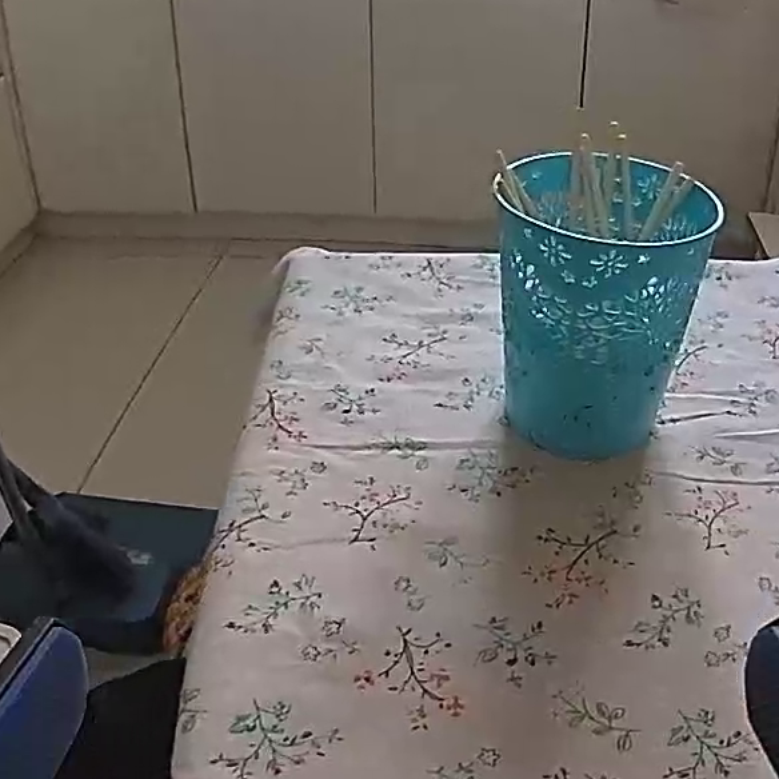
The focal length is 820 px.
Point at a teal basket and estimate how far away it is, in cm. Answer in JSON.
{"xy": [598, 314], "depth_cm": 43.5}
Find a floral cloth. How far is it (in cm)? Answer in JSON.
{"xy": [464, 662], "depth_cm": 38.6}
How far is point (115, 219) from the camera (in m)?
1.623
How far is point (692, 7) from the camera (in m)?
1.138
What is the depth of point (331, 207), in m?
1.562
